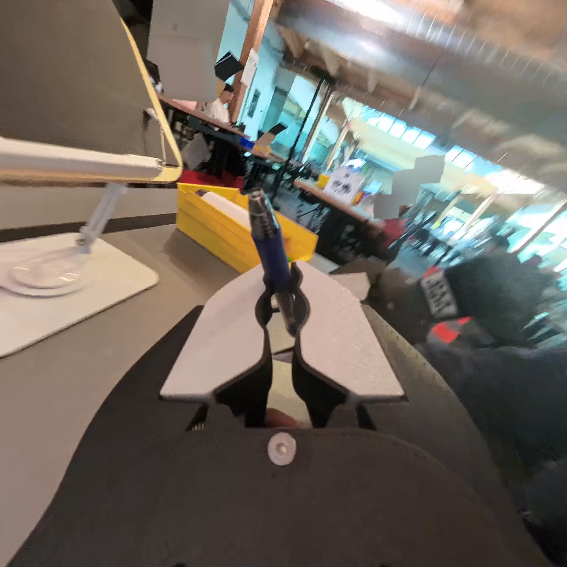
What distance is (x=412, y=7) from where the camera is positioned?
268.1cm

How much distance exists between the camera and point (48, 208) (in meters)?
0.425

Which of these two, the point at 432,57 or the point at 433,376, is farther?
the point at 432,57

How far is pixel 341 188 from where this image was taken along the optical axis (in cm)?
190.5

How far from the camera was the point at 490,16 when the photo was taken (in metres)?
2.794

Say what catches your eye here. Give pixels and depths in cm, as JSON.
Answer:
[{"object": "yellow plastic tray", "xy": [221, 233], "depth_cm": 50.1}]

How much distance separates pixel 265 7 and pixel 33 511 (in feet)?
17.339

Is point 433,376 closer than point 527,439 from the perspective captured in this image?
Yes

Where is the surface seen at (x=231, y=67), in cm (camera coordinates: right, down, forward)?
(-47.6, -199.5, 219.7)

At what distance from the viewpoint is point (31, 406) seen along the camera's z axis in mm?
202

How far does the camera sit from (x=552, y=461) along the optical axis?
0.771 ft

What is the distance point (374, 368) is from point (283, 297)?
0.182 ft

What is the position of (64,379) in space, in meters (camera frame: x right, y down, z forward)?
(-0.210, 0.091, 0.228)

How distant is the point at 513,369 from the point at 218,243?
0.508 metres

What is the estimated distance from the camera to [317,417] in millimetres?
276

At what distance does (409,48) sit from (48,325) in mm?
4749

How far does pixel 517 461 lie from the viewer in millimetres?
254

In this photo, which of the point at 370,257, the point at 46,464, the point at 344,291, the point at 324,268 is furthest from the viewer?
the point at 370,257
